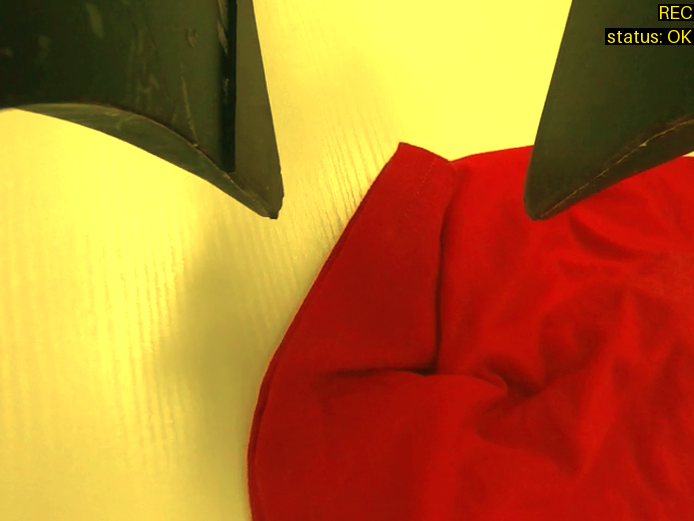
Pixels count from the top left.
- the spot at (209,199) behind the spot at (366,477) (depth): 3 centimeters
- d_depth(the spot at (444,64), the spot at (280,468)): 8 centimeters
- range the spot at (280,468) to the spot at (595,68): 15 centimeters
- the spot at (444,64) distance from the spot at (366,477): 19 centimeters
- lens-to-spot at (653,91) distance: 8 centimeters
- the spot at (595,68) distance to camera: 10 centimeters
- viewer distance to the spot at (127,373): 16 centimeters
